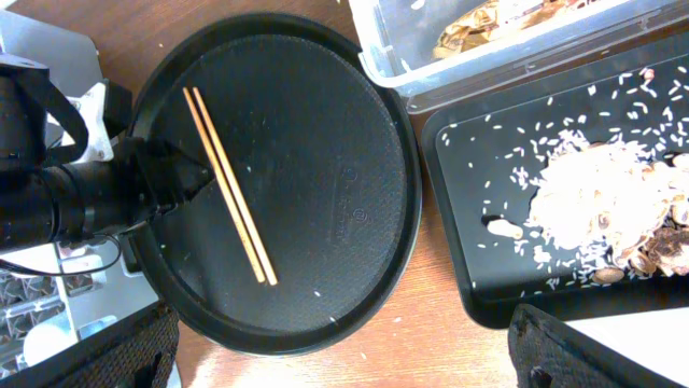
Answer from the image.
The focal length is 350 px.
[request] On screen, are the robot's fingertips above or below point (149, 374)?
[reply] Above.
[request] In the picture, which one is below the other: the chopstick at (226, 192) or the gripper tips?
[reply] The gripper tips.
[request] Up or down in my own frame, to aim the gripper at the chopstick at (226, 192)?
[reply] Down.
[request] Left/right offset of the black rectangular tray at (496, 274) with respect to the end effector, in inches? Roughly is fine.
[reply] 6 in to the right.
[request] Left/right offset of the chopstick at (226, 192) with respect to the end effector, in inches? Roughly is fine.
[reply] 5 in to the left.
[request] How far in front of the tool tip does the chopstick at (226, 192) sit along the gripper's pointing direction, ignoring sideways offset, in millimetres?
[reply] 291 mm.
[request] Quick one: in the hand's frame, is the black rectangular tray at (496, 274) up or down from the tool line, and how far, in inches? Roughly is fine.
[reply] 5 in down.
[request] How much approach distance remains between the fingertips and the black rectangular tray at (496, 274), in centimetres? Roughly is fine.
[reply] 19 cm.
